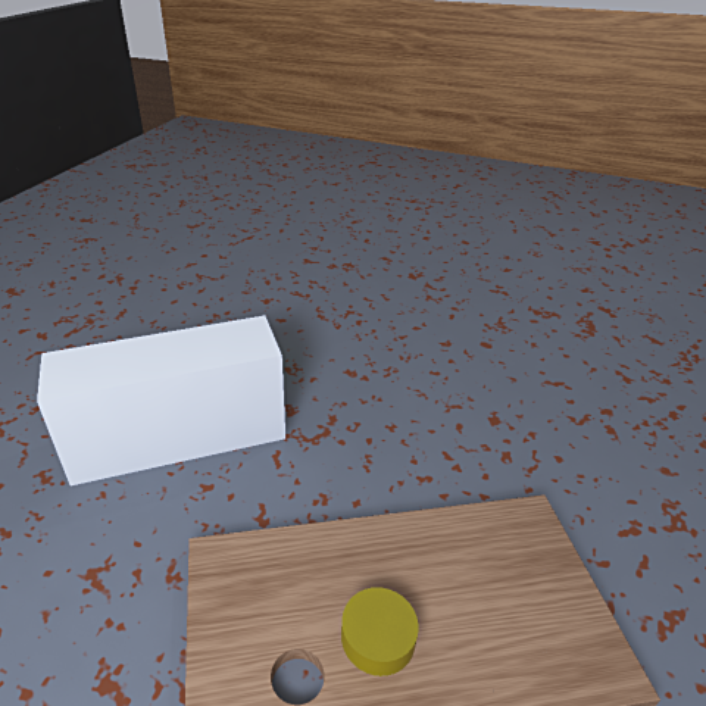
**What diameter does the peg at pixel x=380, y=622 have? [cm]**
3.5

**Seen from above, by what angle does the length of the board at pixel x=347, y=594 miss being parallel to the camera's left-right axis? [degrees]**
11

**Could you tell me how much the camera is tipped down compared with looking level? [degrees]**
38

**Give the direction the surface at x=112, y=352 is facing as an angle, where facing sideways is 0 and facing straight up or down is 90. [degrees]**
90

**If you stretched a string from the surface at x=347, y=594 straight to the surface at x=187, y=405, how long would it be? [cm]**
14.0

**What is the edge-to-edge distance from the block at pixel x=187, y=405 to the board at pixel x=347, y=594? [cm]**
6.5

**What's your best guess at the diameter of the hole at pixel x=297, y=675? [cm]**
2.4

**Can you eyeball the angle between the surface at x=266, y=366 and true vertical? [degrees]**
1

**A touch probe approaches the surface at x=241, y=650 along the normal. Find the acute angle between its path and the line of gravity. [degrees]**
0

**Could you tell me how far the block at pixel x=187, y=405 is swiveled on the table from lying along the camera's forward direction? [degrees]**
68

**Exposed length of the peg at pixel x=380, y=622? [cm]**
1.4

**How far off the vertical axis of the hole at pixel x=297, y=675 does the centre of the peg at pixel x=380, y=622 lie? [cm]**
4.1

